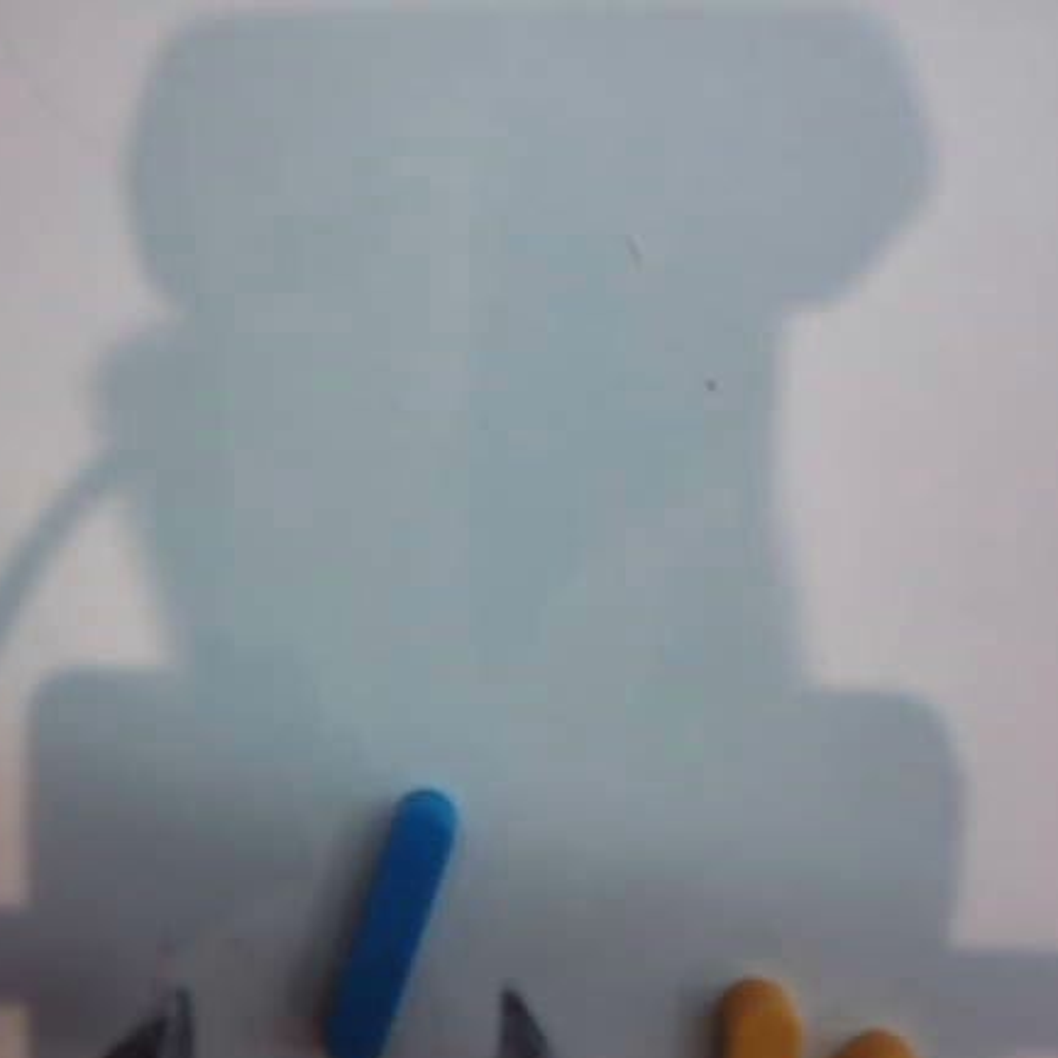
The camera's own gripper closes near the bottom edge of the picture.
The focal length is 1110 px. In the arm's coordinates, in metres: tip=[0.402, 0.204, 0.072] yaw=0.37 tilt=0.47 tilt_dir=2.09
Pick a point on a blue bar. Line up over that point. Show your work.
Blue bar: pixel (387, 924)
Where the gripper would land: (381, 907)
Offset right in the picture ≈ 0.000 m
Offset up in the picture ≈ -0.002 m
Picture right, in the arm's axes = (cos(yaw), sin(yaw)) = (cos(0.37), sin(0.37)) = (0.932, 0.362)
Picture up, in the arm's axes = (-sin(yaw), cos(yaw)) = (-0.362, 0.932)
Move = offset right × picture right + offset up × picture up = 0.000 × (0.932, 0.362) + (-0.002) × (-0.362, 0.932) = (0.001, -0.002) m
New position = tip + move = (0.402, 0.204) + (0.001, -0.002) = (0.403, 0.202) m
Distance to move = √(0.001² + (-0.002)²) = 0.002 m
Lined up already (within 0.02 m)? 0.002 < 0.02, so yes
